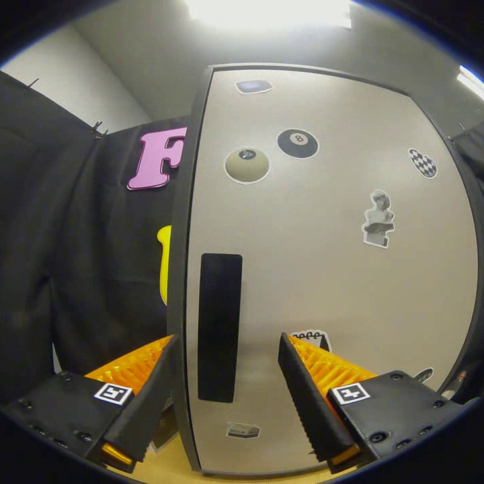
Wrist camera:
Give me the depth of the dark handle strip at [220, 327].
Approximately 16.5 cm.
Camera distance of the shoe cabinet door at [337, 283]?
Maybe 16.6 cm.
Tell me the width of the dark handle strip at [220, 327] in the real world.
About 3.3 cm across.
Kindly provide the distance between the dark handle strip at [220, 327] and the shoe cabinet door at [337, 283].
About 10.4 cm apart.
